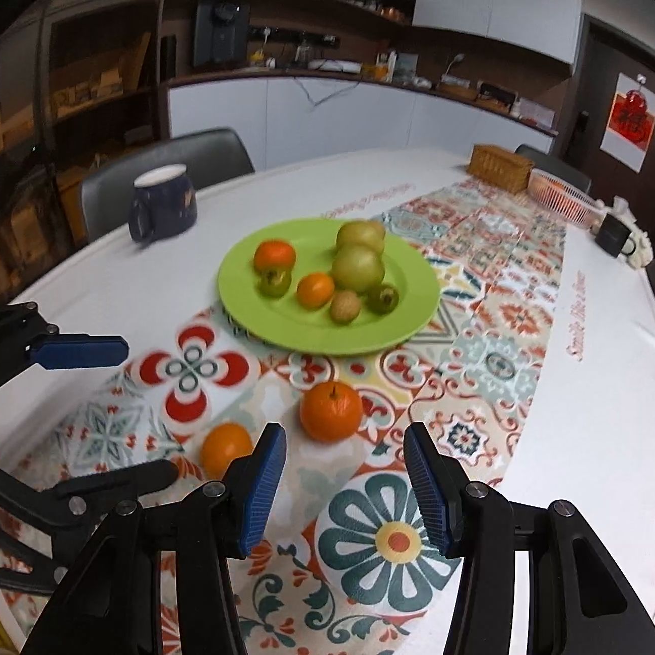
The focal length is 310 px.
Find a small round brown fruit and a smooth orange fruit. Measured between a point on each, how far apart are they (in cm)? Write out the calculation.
Small round brown fruit: pixel (346, 306), depth ≈ 25.8 cm
Smooth orange fruit: pixel (330, 405), depth ≈ 18.5 cm
Difference in the image plane ≈ 7.0 cm
Depth difference = 25.8 - 18.5 = 7.3 cm
Distance = sqrt(difference in the image plane^2 + depth difference^2) = sqrt(7.0^2 + 7.3^2) = 10.1 cm
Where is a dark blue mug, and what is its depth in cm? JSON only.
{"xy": [165, 208], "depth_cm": 32.5}
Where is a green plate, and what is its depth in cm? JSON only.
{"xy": [279, 321], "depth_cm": 25.4}
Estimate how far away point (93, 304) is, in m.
0.268
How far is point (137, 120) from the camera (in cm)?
105.2
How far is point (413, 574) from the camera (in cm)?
14.7
